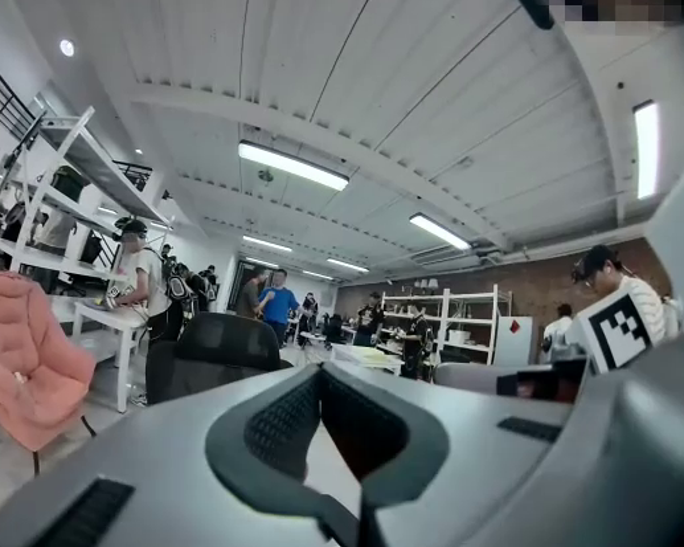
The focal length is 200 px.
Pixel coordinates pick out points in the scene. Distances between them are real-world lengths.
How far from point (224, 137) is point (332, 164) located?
139.7 centimetres

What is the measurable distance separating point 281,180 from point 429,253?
326.3cm

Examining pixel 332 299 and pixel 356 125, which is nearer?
pixel 356 125

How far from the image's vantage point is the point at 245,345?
0.624m

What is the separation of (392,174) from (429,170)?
0.464 m

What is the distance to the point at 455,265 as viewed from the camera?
13.306ft

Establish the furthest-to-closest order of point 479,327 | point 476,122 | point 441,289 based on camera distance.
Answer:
point 441,289 > point 479,327 > point 476,122

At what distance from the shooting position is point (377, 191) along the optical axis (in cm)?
267.9

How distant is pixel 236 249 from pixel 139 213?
9.472 ft

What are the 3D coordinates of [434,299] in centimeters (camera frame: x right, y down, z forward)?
(194.2, 55.8, 407.5)

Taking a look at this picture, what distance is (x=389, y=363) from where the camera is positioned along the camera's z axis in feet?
6.850

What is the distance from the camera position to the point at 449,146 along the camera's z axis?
1.696 meters

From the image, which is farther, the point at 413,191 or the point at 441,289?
the point at 441,289

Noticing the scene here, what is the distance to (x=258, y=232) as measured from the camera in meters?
4.615

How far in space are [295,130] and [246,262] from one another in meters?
3.864

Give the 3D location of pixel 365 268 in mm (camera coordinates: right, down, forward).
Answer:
(588, -129, 4925)

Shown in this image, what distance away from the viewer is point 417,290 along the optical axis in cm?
448.3

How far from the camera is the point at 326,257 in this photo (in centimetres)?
490.3

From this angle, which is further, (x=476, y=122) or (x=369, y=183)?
(x=369, y=183)

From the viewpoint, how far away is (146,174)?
153.45 inches

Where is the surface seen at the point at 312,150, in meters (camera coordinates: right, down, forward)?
(-0.306, -1.424, 2.058)

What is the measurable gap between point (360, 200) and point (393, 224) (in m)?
0.874

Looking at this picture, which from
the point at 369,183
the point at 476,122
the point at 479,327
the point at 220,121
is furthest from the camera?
the point at 479,327
